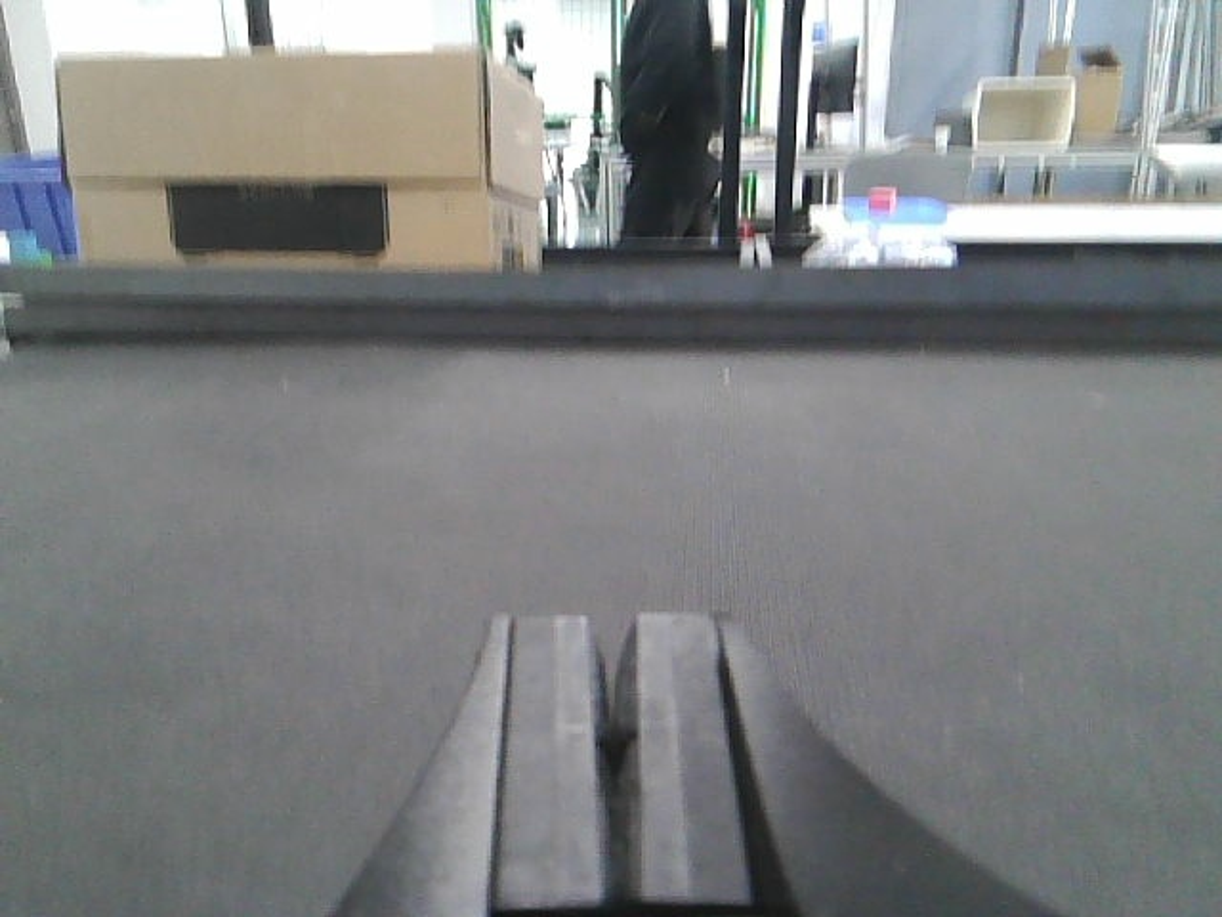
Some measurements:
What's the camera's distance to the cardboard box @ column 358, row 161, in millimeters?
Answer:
~975 millimeters
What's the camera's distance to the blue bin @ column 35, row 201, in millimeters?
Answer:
~1624 millimeters
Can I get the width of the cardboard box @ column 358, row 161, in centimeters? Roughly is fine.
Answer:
~21 centimeters
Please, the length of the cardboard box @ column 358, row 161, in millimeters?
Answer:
~511 millimeters
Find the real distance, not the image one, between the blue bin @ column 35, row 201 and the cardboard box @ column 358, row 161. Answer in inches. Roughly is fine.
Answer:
~38 inches
